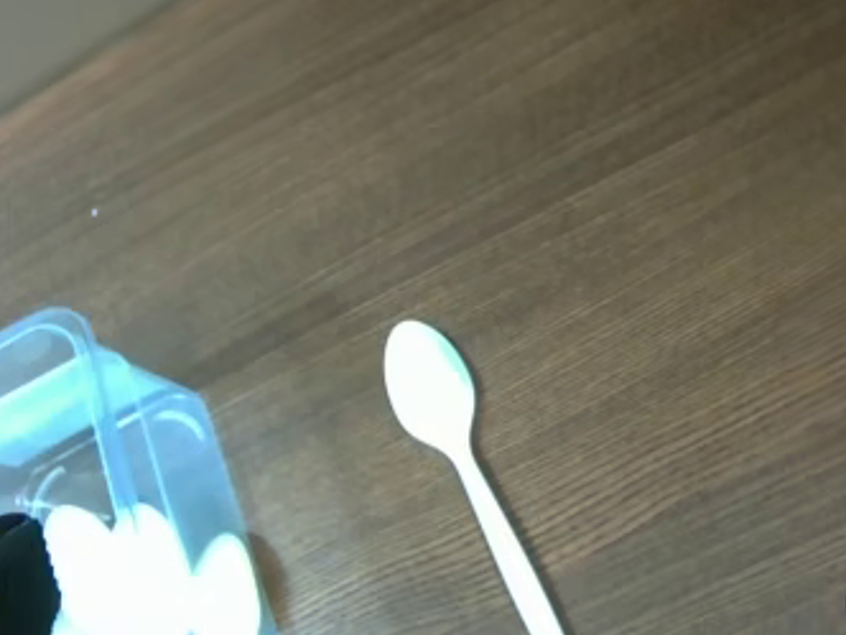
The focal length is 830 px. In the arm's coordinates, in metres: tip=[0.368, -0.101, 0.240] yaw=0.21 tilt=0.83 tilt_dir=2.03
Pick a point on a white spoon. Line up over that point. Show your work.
White spoon: pixel (477, 496)
Spot straight below the gripper: (618, 573)
Gap right in the picture ≈ -0.057 m
Gap up in the picture ≈ 0.031 m
Picture right, in the arm's axes = (cos(yaw), sin(yaw)) = (cos(0.21), sin(0.21)) = (0.978, 0.208)
Picture up, in the arm's axes = (-sin(yaw), cos(yaw)) = (-0.208, 0.978)
Move = gap right * picture right + gap up * picture up = -0.057 * (0.978, 0.208) + 0.031 * (-0.208, 0.978) = (-0.062, 0.018) m
Target = tip + move = (0.368, -0.101) + (-0.062, 0.018) = (0.306, -0.083) m
Distance to move = sqrt((-0.062)^2 + 0.018^2) = 0.065 m
Already lined up (within 0.02 m)? 0.065 >= 0.02, so no
